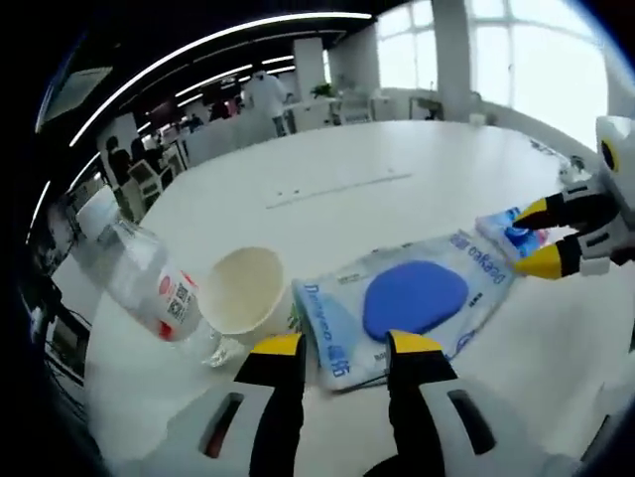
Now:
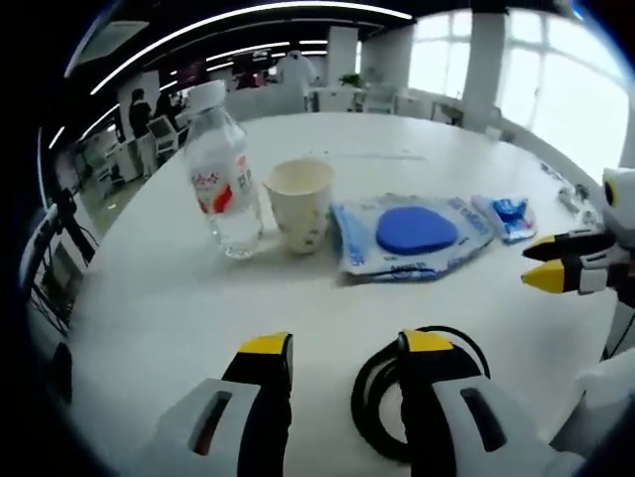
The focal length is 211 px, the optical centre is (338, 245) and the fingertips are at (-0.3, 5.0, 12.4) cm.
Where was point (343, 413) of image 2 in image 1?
out of view
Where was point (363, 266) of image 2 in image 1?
[349, 375]
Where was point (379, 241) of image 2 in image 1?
[368, 331]
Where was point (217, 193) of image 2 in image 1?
[156, 326]
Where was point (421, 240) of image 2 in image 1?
[421, 315]
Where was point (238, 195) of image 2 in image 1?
[178, 324]
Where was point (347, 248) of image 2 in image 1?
[326, 356]
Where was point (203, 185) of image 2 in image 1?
[138, 320]
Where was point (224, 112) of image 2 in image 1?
[122, 228]
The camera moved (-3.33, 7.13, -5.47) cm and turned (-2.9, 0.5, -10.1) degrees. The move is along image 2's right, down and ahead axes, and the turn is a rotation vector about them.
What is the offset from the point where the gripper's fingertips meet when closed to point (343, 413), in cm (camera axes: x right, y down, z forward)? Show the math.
Match in image 1: out of view, so can't triangulate
Depth ≈ 11.5 cm
Right of the camera ≈ 0.4 cm
Down from the camera ≈ 12.0 cm
From the fingertips = (right, down, depth) − fingertips = (0.4, 12.0, 11.5) − (-0.3, 5.0, 12.4) = (0.7, 7.0, -0.9) cm
Between the fingers? no
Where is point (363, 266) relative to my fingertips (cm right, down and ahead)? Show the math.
Match in image 1: (349, 375)
Lens distortion: too large to triangulate
Depth ≈ 19.7 cm
Right of the camera = (x − centre x) × depth / focal length = (363 − 338) × 19.7 / 211 = 2.3 cm
Down from the camera = (y − centre y) × depth / focal length = (266 − 245) × 19.7 / 211 = 2.0 cm
From the fingertips = (right, down, depth) − fingertips = (2.3, 2.0, 19.7) − (-0.3, 5.0, 12.4) = (2.6, -3.0, 7.3) cm
Between the fingers? no
